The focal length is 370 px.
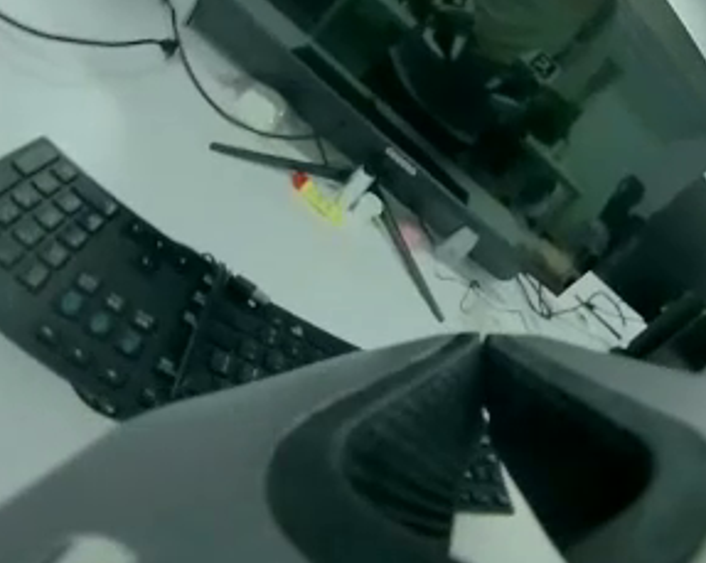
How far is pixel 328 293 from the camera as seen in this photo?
381 millimetres

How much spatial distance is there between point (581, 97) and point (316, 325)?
0.359 meters

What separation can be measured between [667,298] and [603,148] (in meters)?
0.707

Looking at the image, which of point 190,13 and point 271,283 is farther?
point 190,13

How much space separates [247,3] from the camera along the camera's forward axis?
33.2 cm

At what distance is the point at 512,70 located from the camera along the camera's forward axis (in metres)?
0.312

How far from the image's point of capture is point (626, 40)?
0.846 feet

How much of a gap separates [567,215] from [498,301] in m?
0.217

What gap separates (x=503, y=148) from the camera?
373mm

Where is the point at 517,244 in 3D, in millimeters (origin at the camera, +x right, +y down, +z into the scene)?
(211, -40, 455)

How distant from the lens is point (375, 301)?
41.6cm

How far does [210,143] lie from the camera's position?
38.5 centimetres

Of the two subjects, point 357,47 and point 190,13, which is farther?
point 190,13

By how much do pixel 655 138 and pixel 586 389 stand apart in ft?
1.417

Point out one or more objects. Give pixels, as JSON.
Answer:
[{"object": "keyboard", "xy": [89, 261]}]

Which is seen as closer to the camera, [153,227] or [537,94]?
[153,227]

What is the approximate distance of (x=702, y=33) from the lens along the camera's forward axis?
161.0cm

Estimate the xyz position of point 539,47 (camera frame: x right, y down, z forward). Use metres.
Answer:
(0.182, -0.232, 0.289)
